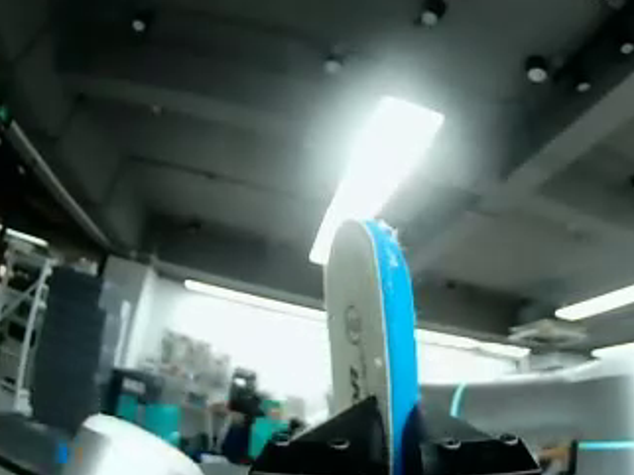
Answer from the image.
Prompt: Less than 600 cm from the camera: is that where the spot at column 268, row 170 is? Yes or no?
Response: Yes.

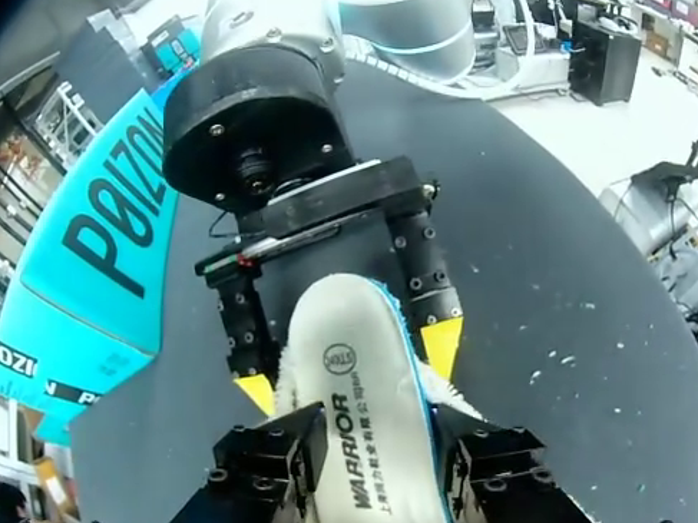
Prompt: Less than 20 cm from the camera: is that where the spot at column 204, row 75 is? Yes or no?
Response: Yes.

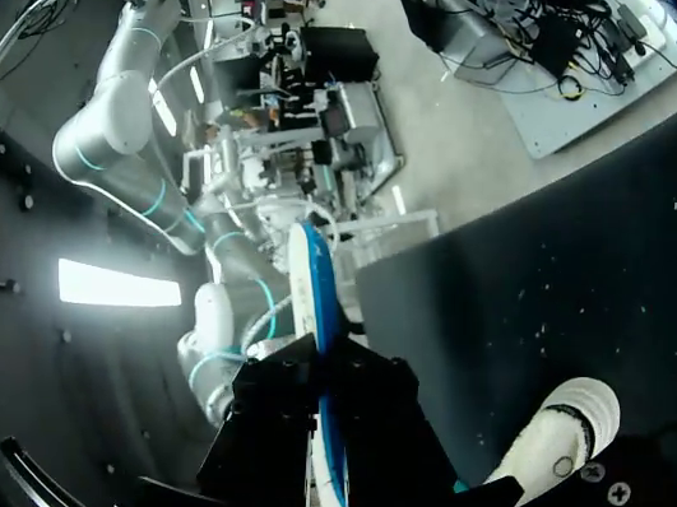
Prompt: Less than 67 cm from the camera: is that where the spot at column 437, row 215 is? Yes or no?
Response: No.

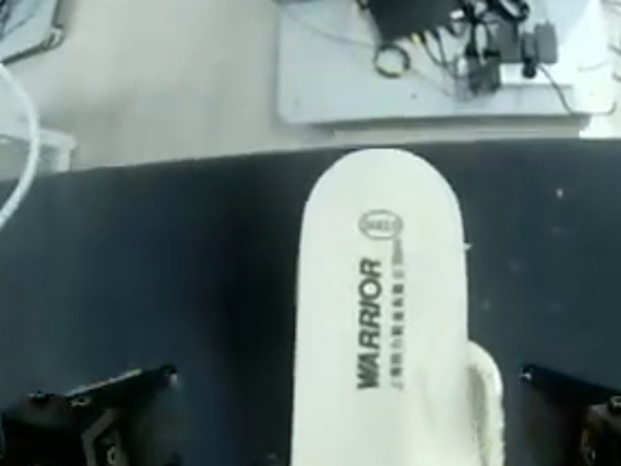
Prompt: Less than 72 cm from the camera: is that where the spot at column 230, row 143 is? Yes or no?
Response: No.

